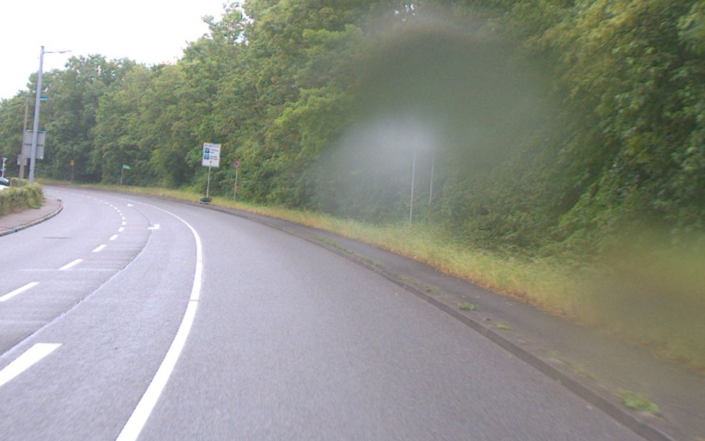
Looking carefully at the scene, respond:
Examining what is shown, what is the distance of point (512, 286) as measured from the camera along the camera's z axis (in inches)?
684

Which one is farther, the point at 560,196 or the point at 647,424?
the point at 560,196

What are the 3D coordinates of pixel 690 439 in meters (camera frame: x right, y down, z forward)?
(2.02, 1.25, 7.06)

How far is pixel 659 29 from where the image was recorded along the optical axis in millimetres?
14598

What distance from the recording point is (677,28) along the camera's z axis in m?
14.3

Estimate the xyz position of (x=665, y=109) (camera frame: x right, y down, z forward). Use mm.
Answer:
(3972, -1334, 14830)

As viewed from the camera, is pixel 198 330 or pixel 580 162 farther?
pixel 580 162

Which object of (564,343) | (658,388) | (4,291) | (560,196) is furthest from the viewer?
(560,196)

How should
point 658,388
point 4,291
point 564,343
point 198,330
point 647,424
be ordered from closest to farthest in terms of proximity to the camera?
point 647,424, point 658,388, point 564,343, point 198,330, point 4,291

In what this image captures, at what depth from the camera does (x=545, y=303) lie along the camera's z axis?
15.6 metres

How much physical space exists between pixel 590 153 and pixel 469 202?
12011 millimetres

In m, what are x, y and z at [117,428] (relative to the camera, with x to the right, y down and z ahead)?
(-1.53, 1.29, 7.55)

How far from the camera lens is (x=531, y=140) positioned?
81.8ft

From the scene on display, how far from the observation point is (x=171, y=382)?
9359 mm

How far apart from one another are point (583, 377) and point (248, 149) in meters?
65.8

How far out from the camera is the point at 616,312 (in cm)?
1276

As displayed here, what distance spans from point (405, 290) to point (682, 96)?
5682 mm

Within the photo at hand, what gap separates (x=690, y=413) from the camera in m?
8.00

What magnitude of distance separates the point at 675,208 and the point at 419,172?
22701 millimetres

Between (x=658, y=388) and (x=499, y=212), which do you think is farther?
(x=499, y=212)

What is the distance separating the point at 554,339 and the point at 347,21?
42629mm

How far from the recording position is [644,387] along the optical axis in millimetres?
8352

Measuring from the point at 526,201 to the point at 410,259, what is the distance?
10.5 ft
